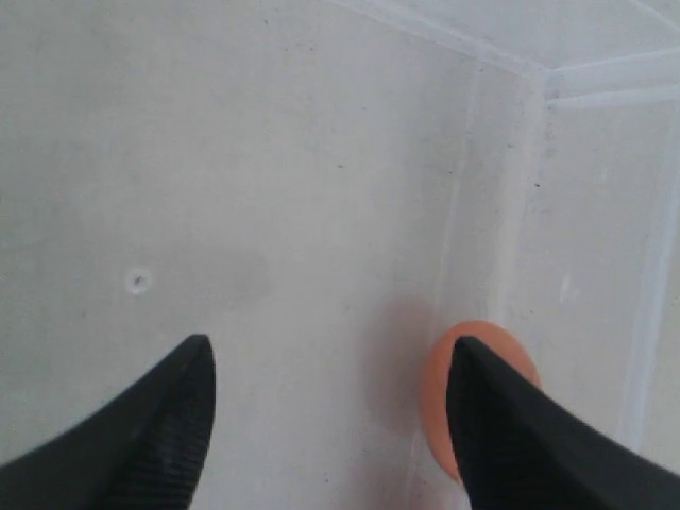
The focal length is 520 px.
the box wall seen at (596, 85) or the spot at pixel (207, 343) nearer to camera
That would be the spot at pixel (207, 343).
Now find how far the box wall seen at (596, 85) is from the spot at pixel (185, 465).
My estimate is 24.3 centimeters.
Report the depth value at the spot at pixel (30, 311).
Roughly 14.1 centimeters.
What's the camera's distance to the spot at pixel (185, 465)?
Close to 9.8 centimeters.
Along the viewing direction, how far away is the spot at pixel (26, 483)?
Somewhere near 6.4 centimeters.
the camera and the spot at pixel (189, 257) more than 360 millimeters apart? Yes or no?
No.
